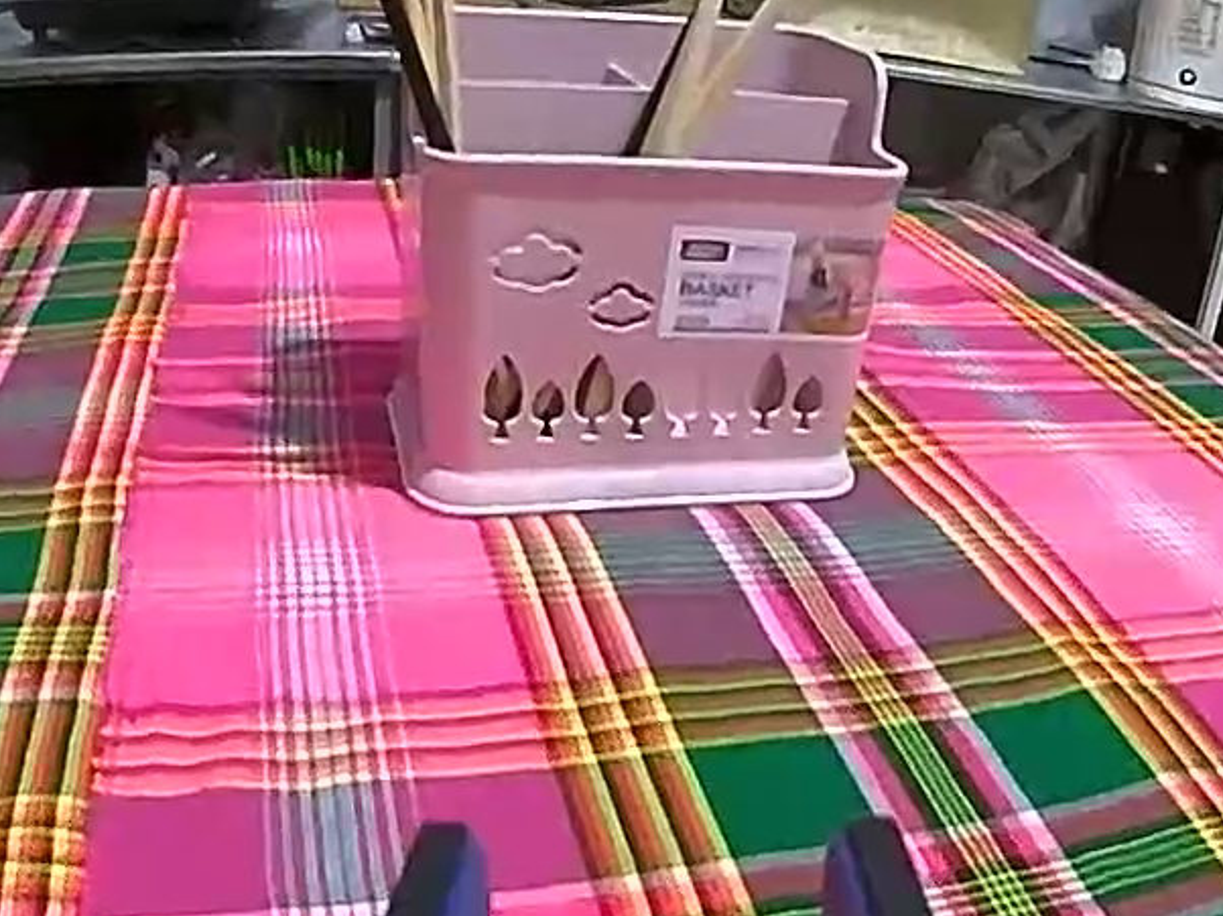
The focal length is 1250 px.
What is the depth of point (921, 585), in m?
0.362
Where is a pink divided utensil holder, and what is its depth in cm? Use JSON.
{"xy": [626, 325], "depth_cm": 36.2}
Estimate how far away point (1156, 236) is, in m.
1.655
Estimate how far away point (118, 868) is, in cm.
23.4
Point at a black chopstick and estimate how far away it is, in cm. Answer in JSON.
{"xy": [423, 96], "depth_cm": 32.5}
